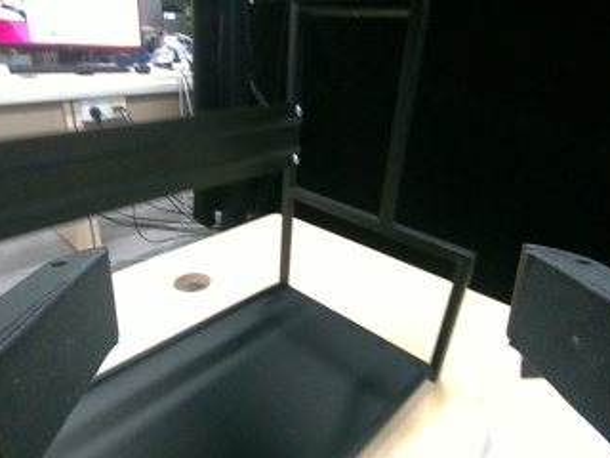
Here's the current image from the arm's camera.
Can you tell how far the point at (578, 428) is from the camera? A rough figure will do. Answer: 0.37 m.
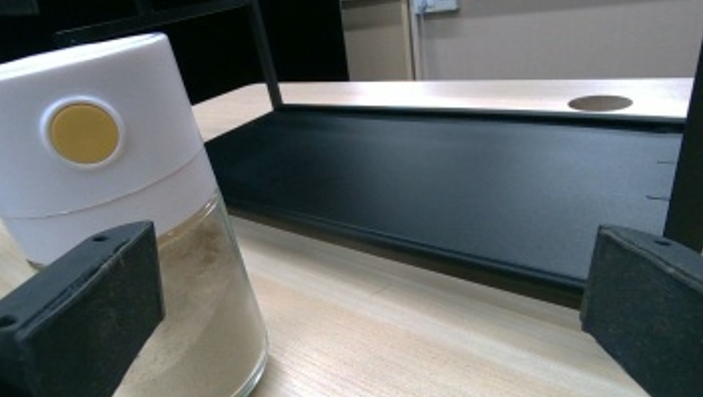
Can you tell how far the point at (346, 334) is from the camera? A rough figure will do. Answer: 0.20 m.
